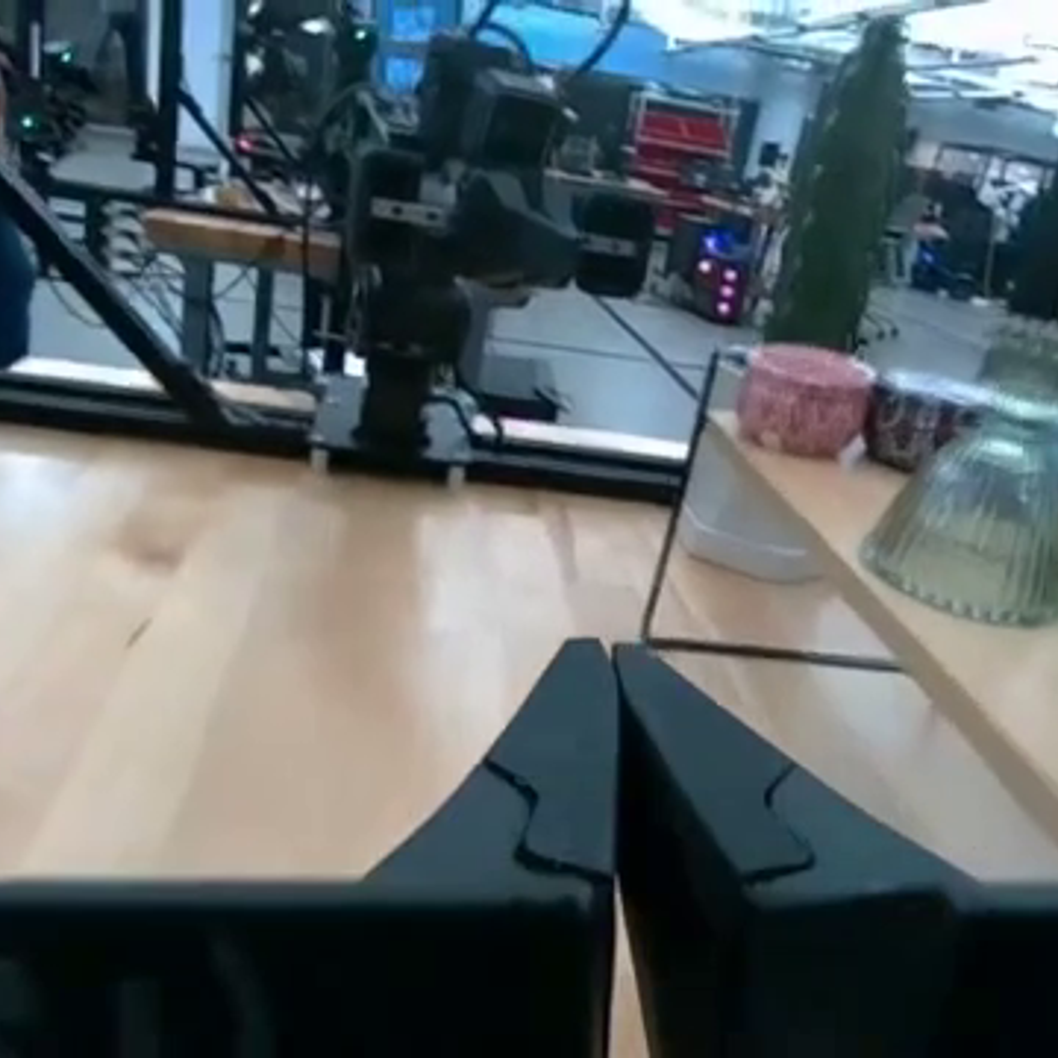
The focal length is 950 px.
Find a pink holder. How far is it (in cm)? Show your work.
Location: (806, 386)
Edge pixels: (740, 385), (866, 416)
Span in pixels = sqrt((866 - 740)**2 + (416 - 385)**2) = 130 px
Physical span ~ 6.0 cm
Distance = focal length * physical span / span in pixels = 950 * 6.0 / 130 = 43.8 cm
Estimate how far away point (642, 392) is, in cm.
427.0
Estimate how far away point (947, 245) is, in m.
4.754
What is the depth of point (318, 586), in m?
0.567
